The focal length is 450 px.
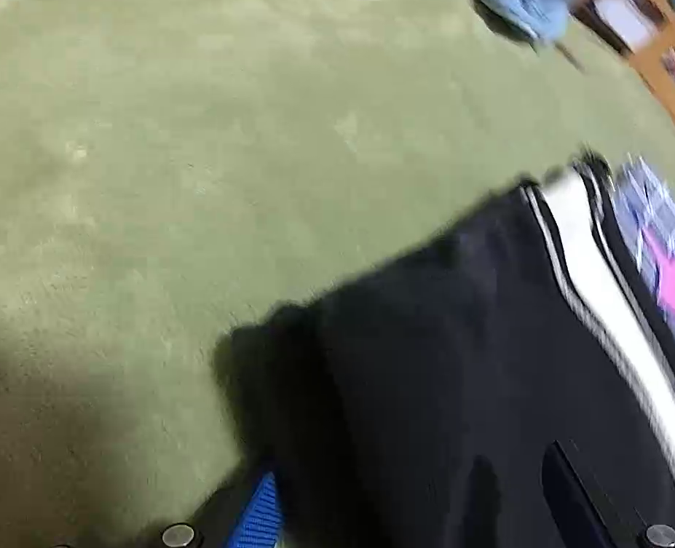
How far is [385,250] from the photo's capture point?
161mm

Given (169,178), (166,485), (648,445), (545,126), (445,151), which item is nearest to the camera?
(166,485)

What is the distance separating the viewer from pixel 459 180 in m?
0.216

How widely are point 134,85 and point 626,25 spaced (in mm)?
1918

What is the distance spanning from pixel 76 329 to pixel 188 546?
55mm

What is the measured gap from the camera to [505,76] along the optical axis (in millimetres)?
346

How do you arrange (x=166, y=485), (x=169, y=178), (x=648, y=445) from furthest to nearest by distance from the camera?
(x=648, y=445), (x=169, y=178), (x=166, y=485)

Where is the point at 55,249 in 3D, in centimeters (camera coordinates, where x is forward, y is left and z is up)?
(9.8, 7.3, 0.8)

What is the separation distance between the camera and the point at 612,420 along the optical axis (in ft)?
0.483

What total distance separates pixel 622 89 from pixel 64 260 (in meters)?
0.893

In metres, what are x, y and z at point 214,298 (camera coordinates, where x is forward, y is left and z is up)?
(0.117, 0.033, -0.006)

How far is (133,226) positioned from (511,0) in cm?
48.1

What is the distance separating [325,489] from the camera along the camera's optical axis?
0.332ft

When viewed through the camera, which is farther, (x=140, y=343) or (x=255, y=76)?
(x=255, y=76)

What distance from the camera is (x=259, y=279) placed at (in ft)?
0.416

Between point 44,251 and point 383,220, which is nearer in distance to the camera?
point 44,251

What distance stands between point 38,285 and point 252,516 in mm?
74

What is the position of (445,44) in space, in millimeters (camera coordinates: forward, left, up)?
(309, -75, 181)

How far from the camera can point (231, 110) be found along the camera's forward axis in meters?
0.157

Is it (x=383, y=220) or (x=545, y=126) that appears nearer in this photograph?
(x=383, y=220)

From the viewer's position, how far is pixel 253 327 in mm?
117

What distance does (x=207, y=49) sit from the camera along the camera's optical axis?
169mm
